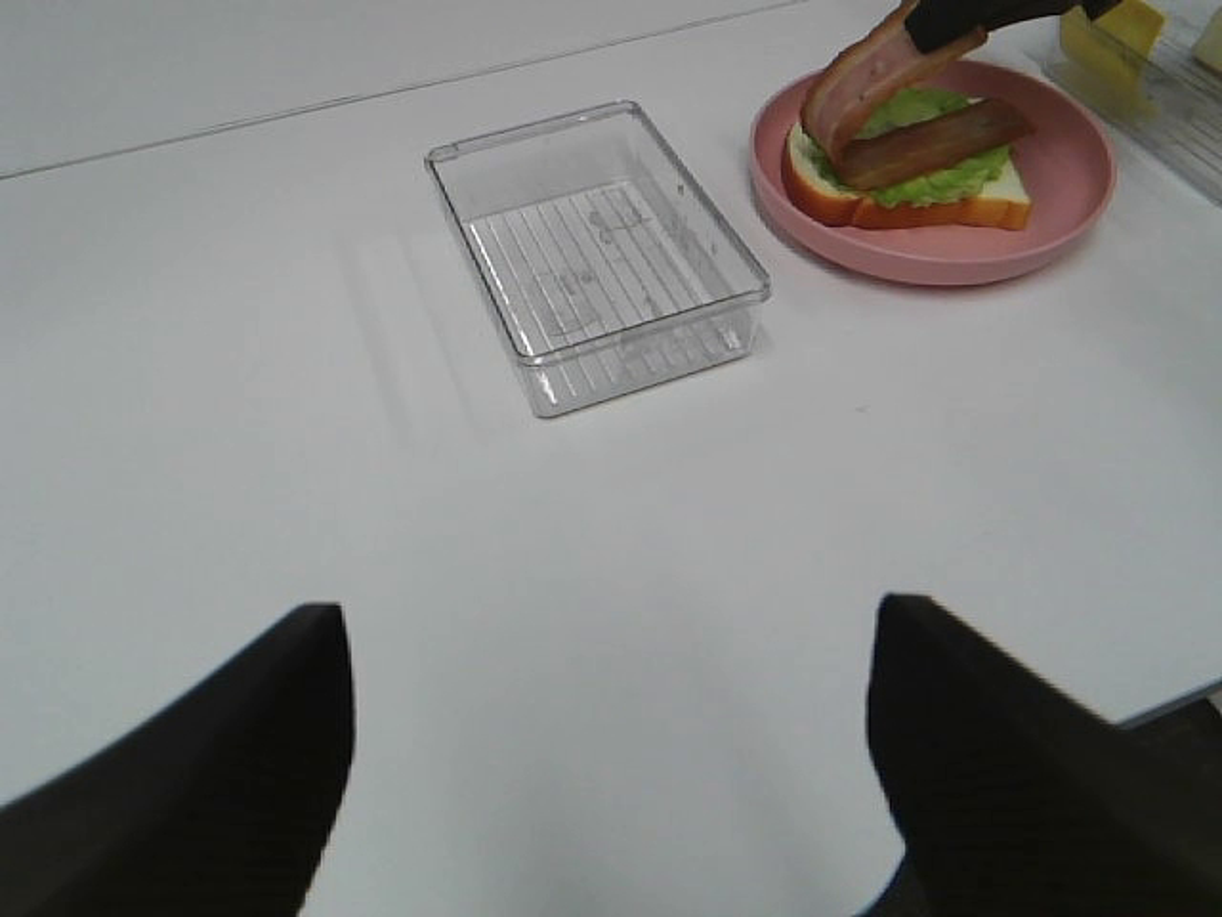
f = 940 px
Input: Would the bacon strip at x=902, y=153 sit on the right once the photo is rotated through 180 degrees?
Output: No.
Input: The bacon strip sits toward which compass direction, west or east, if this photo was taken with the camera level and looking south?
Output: West.
